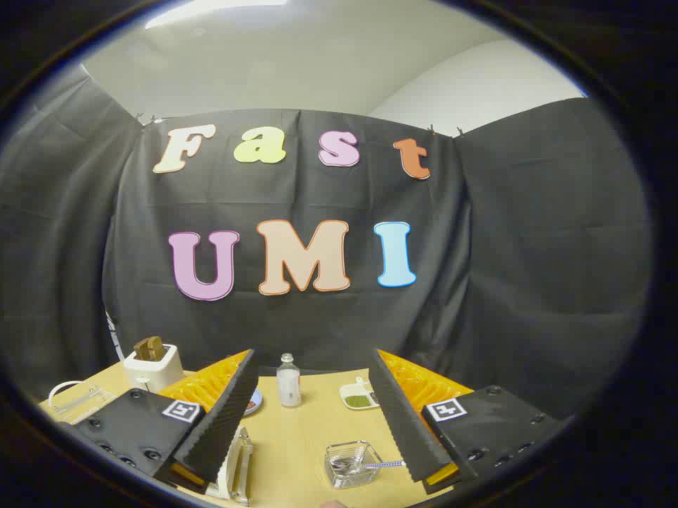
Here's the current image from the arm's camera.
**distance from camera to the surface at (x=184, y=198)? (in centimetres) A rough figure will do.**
84 cm

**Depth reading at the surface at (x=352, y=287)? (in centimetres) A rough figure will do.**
93 cm

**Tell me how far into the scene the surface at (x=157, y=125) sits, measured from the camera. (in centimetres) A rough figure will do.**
84 cm

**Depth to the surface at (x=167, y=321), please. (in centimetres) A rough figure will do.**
74 cm

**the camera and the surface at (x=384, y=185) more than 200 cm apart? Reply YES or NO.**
NO

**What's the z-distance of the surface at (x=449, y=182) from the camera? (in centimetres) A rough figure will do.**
112 cm

